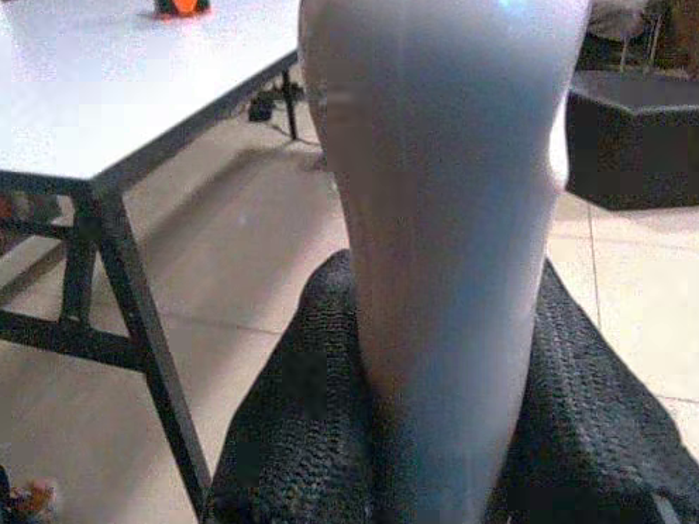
Tell me if point (334, 281) is farther away than point (171, 19). Reply YES or NO.
NO

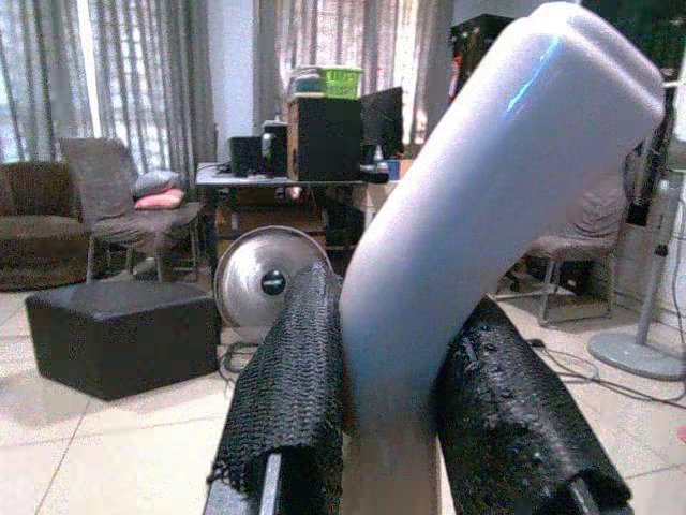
Tell me if point (404, 487) is farther away than point (84, 447). Reply YES or NO.
NO

